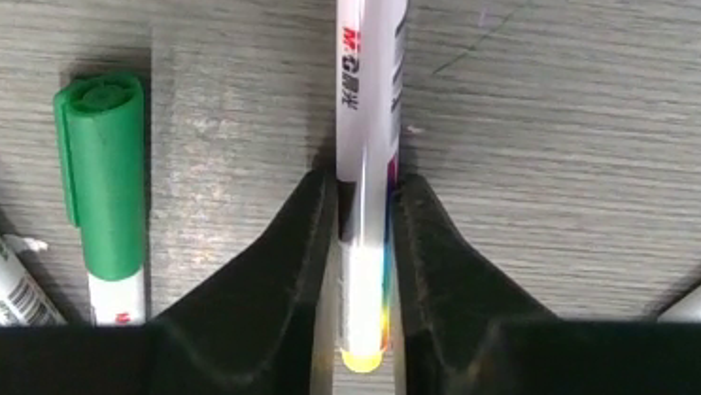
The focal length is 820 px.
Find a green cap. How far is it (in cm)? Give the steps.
Pixel: (101, 112)
Endpoints: (65, 183), (144, 173)
Span in the image = √((144 - 65)² + (183 - 173)²) = 80 px
Physical span ≈ 1.3 cm
Depth = focal length · physical span / span in the image = 820 · 1.3 / 80 = 13.3 cm
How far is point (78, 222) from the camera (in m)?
0.140
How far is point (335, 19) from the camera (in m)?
0.126
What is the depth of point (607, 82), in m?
0.138
